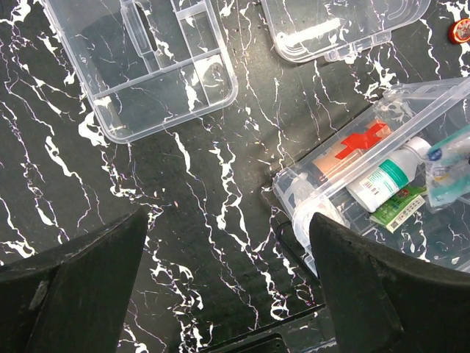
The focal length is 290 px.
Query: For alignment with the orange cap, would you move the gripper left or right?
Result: Right
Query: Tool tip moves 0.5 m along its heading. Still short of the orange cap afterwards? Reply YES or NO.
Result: NO
